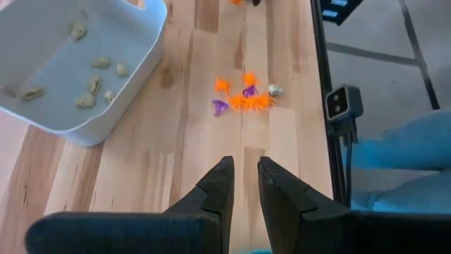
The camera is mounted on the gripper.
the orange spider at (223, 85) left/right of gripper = left
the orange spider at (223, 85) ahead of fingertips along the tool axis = 10.0 inches
